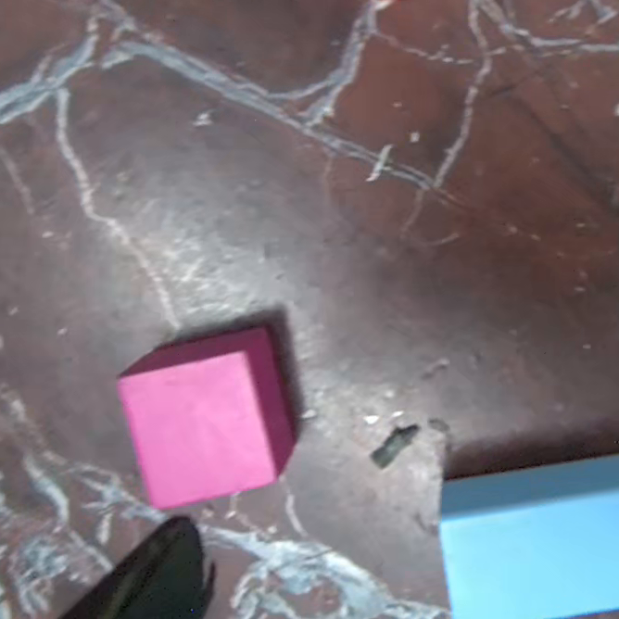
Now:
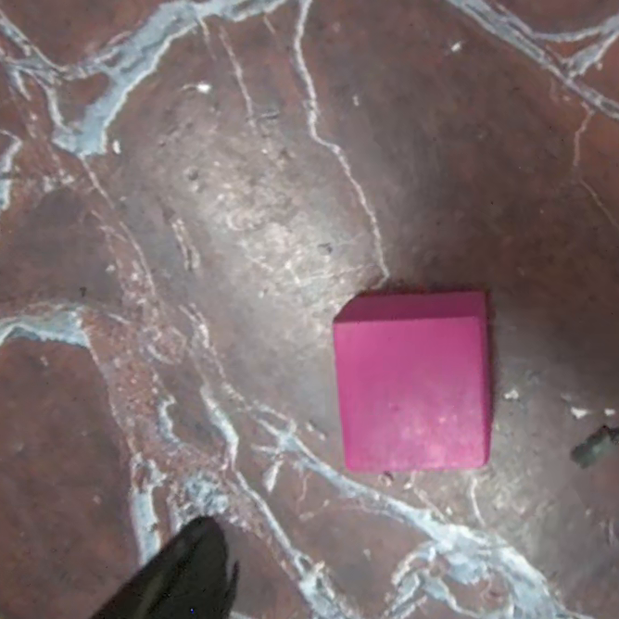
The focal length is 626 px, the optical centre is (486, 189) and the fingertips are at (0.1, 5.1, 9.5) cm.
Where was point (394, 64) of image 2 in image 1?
[151, 140]
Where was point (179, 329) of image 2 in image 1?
out of view
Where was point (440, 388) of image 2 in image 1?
[221, 421]
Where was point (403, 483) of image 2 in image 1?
[225, 512]
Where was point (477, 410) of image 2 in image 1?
[264, 434]
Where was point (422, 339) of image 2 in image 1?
[205, 381]
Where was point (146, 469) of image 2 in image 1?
out of view
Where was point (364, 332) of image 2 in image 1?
[152, 383]
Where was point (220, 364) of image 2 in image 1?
[38, 434]
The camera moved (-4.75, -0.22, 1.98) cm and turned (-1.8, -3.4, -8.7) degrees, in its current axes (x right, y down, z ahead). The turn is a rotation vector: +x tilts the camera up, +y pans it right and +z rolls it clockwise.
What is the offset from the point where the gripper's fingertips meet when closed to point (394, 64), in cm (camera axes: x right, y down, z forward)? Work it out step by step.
Match in image 1: (151, 140)
Lens distortion: small
Corrected for the turn = (151, 140) rotated by (1.8, 3.4, 8.7) degrees = (208, 76)
Disparity in x = 208 - 394 = -186 px
Pixels from centre = 208 - 486 = -278 px
Depth = (focal length * move right - pixels from centre * move ahead) / disparity = (626 * (-4.75) - (-278) * 1.98) / (-186) = (-2973.5 - (-550.44)) / (-186) = -2423.06 / (-186) = 13.0 cm
Right of the camera: about -1.9 cm
Down from the camera: about -2.4 cm
Offset = (right, down, depth) - fingertips = (-1.9, -2.4, 13.0) - (0.1, 5.1, 9.5) = (-2.0, -7.5, 3.5) cm
Between the fingers? no
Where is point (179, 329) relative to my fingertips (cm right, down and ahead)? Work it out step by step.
Match in image 1: out of view, so can't triangulate
Depth by eye: about 14.1 cm
Right of the camera: about -6.9 cm
Down from the camera: about 2.9 cm
Offset = (right, down, depth) - fingertips = (-6.9, 2.9, 14.1) - (0.1, 5.1, 9.5) = (-7.0, -2.2, 4.6) cm
Between the fingers? no
